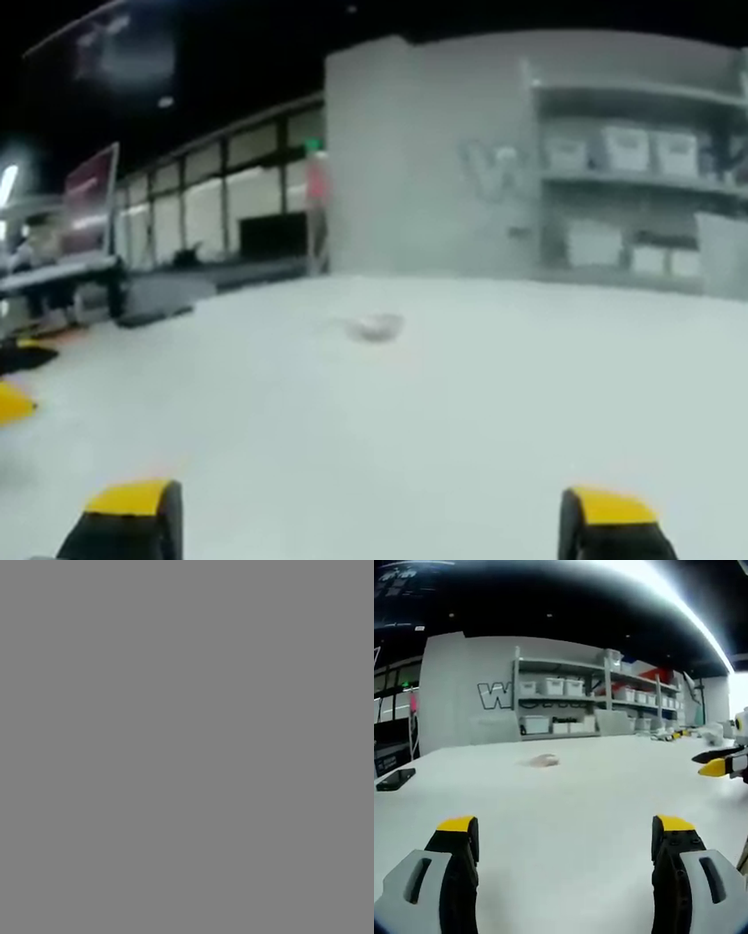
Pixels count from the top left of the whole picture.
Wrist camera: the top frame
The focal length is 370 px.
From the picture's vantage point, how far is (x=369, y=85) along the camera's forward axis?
330.6 centimetres

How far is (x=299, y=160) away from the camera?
4.125 m

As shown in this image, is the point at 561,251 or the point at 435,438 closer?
the point at 435,438

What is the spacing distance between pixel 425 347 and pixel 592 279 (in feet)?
8.125

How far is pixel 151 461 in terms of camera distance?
7.62 inches

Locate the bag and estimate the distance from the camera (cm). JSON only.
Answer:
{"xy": [376, 326], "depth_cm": 47.9}

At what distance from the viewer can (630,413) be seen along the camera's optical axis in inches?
9.23

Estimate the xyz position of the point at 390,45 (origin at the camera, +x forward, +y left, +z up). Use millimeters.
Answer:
(3197, -185, 2344)

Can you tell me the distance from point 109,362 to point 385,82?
3.528 metres

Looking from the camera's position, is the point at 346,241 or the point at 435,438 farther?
the point at 346,241

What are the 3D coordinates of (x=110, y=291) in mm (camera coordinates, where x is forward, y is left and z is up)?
(770, 656, -13)

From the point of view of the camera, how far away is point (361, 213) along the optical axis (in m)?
3.455

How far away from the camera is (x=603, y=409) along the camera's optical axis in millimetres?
247

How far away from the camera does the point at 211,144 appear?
14.484 ft

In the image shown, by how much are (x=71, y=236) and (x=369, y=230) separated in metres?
2.866

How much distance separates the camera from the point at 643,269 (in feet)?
7.155

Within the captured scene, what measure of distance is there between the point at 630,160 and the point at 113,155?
259.3 centimetres

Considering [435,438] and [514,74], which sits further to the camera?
[514,74]
